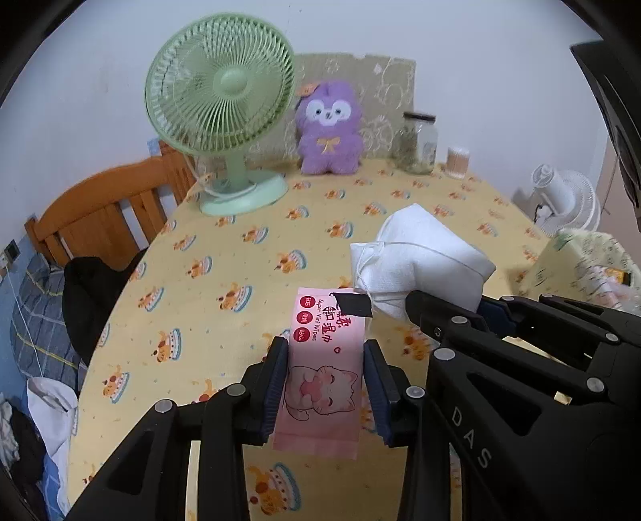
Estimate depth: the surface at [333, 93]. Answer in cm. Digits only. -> 41.6
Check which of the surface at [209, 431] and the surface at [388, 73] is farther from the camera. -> surface at [388, 73]
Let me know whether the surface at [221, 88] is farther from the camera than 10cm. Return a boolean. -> True
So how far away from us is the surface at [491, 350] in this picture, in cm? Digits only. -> 6.9
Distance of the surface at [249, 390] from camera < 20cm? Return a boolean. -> True
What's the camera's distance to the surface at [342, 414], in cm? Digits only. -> 10.1
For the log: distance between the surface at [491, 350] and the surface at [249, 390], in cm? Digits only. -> 8.5
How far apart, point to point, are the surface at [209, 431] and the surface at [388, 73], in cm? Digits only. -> 66.5
